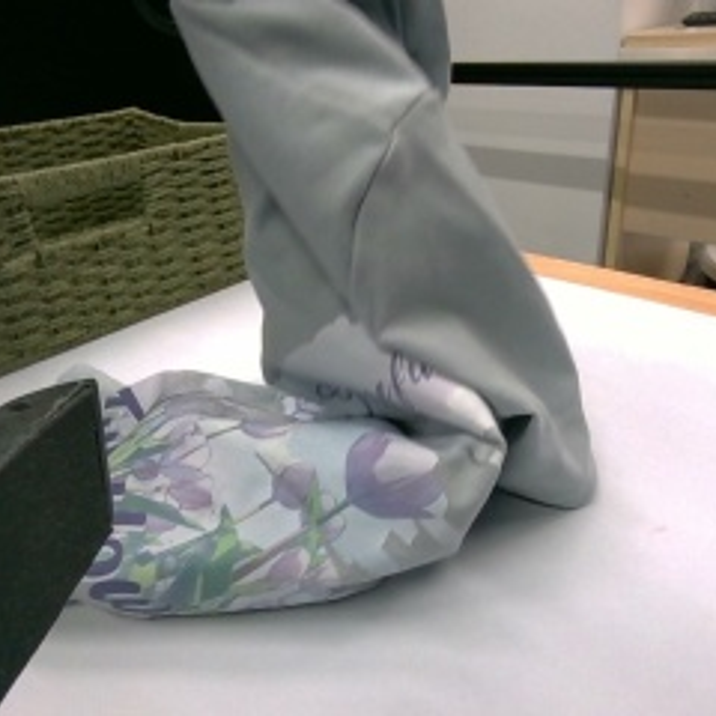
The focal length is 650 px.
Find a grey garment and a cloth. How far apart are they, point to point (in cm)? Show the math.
Grey garment: pixel (392, 278), depth: about 22.8 cm
Cloth: pixel (305, 484), depth: about 22.9 cm
Gap in the image plane: about 7.9 cm
Depth gap = 22.9 - 22.8 = 0.1 cm
Straight-line distance = sqrt(gap in the image plane^2 + depth gap^2) = sqrt(7.9^2 + 0.1^2) = 7.9 cm
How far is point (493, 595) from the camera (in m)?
0.235
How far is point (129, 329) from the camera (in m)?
0.476
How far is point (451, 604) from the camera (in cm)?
23.3
